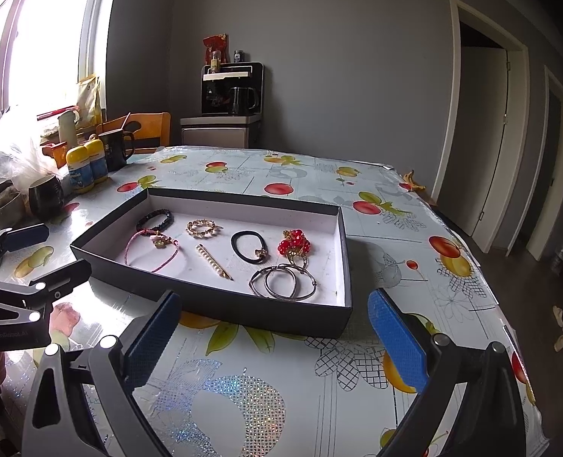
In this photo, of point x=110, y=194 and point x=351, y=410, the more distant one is point x=110, y=194.
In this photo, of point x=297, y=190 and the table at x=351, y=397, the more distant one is point x=297, y=190.
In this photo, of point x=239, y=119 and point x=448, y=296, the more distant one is point x=239, y=119.
